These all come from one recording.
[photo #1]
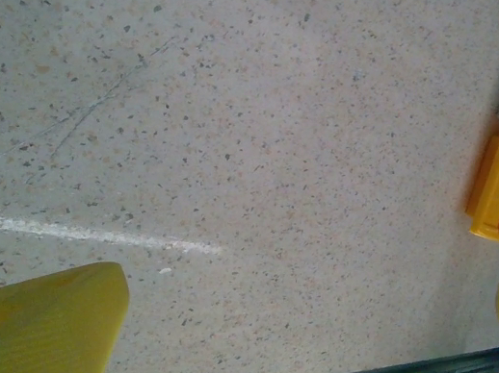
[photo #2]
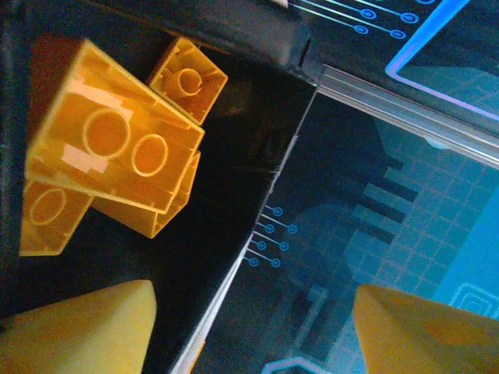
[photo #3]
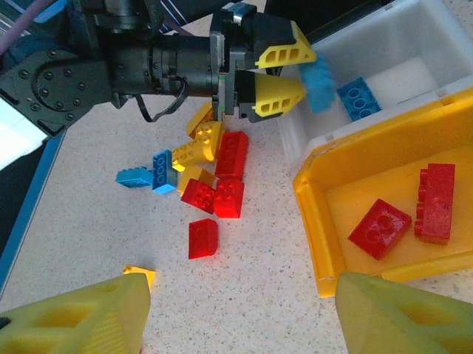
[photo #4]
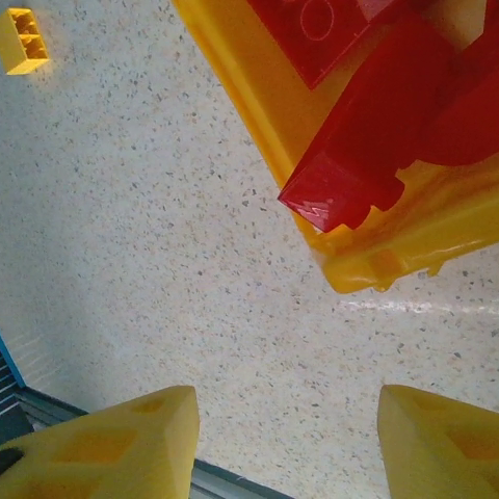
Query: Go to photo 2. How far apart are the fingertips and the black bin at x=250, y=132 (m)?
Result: 0.106
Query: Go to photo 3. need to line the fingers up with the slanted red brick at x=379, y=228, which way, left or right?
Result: right
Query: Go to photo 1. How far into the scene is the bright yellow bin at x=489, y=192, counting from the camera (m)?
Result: 0.405
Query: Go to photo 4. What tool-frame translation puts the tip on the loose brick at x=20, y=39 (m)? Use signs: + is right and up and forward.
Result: -0.173, +0.081, +0.228
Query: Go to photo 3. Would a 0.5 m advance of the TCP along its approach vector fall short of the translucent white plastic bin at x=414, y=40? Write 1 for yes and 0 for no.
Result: 0
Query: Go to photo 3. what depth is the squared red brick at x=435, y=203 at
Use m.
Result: 0.236
